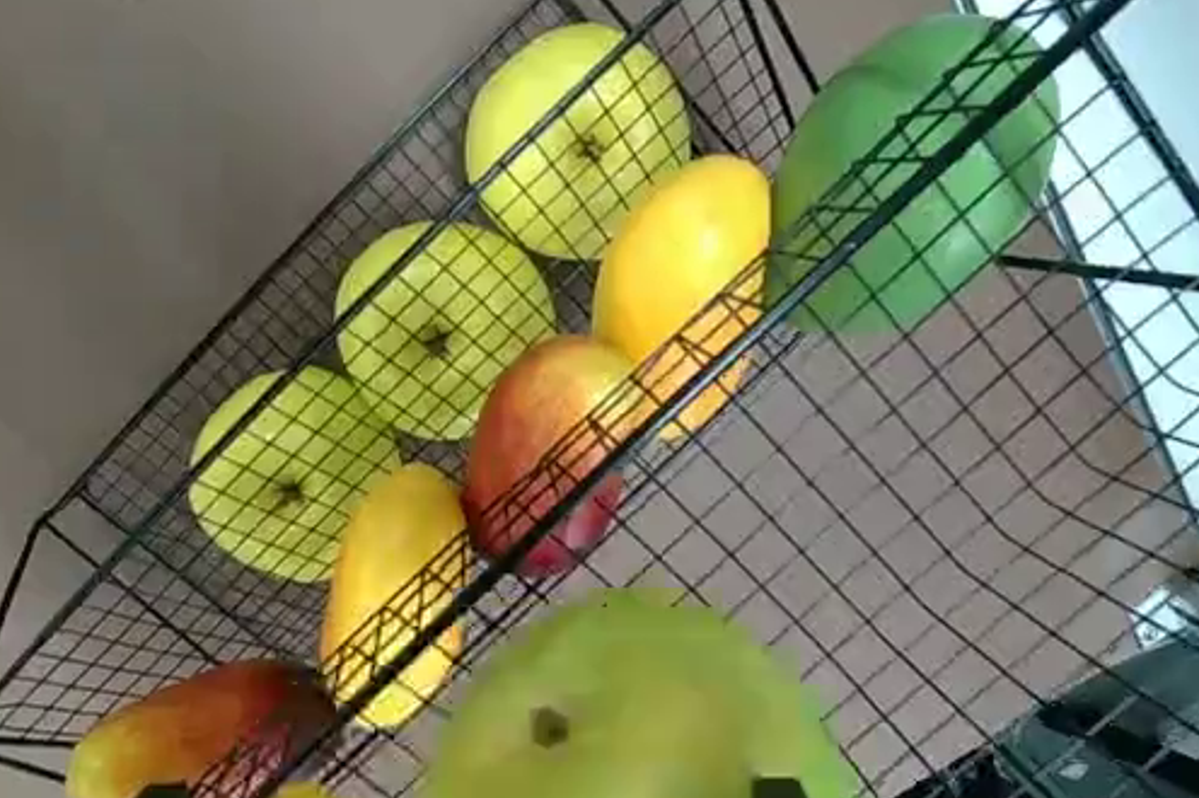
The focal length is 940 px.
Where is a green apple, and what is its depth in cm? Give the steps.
Pixel: (564, 197)
Endpoints: (496, 218), (650, 51)
Size in the image = √((650 − 496)² + (218 − 51)²) = 227 px
Physical size ≈ 10.5 cm
Distance from the camera = focal length × physical size ÷ size in the image = 940 × 10.5 ÷ 227 = 43.5 cm
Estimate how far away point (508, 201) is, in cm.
44.2
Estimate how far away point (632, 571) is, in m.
0.60
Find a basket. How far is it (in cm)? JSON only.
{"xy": [941, 506], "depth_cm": 61.2}
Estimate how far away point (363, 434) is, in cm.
47.7
